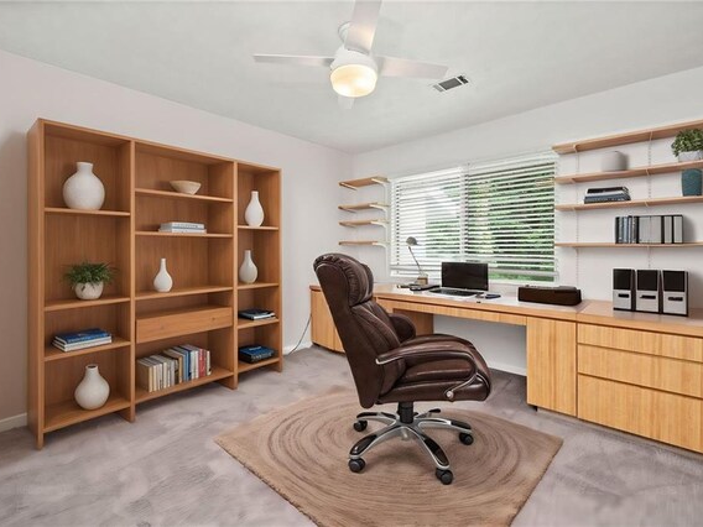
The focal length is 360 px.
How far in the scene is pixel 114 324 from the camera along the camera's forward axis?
9.32ft

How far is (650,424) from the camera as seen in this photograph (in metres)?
2.15

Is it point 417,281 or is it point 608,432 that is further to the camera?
point 417,281

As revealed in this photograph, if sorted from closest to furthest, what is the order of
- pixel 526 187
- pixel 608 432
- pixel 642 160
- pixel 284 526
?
pixel 284 526 → pixel 608 432 → pixel 642 160 → pixel 526 187

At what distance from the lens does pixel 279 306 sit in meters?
3.57

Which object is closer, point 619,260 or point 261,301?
point 619,260

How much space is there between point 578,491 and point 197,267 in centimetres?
319

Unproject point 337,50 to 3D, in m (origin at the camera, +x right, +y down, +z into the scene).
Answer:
(-0.08, -1.25, 2.12)

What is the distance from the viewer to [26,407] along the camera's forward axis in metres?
2.50

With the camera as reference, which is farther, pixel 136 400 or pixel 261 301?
pixel 261 301

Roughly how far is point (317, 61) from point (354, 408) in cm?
234

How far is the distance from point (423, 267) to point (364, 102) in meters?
1.96

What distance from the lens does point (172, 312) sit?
3052 millimetres

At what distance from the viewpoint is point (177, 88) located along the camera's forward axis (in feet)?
9.60

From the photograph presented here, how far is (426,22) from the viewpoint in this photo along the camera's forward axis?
204 centimetres

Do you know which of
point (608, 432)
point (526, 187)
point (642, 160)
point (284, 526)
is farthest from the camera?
point (526, 187)

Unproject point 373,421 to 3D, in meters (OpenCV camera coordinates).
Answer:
(0.15, 1.09, 2.49)

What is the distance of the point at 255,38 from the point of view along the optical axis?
87.3 inches

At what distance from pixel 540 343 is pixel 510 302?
42 cm

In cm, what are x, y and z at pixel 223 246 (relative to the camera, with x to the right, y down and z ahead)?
(-115, -15, 327)

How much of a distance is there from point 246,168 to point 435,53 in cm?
195

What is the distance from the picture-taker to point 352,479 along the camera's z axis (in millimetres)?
1888

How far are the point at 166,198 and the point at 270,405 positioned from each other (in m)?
1.94
